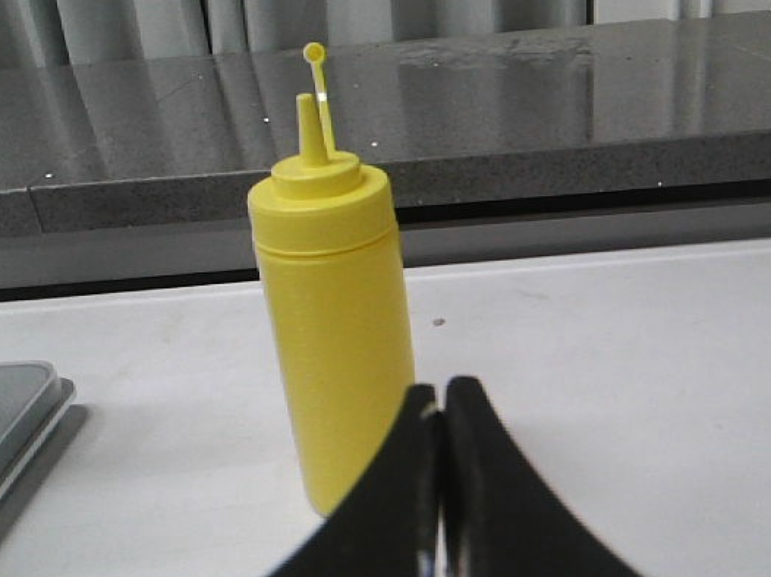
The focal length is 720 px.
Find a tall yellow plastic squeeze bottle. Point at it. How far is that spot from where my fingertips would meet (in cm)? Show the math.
Where the fingertips would meet: at (460, 435), depth ≈ 11.7 cm
Tall yellow plastic squeeze bottle: at (324, 229), depth ≈ 28.9 cm
Ahead = object depth - fingertip depth = 28.9 - 11.7 = 17.2 cm
Right of the fingertips ≈ -5.0 cm
Down from the fingertips ≈ -3.5 cm
Distance = √(ahead² + right² + down²) = √(17.2² + (-5.0)² + (-3.5)²) = 18.3 cm
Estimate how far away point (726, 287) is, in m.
0.526
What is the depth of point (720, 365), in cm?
44.1
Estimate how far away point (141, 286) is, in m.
0.616
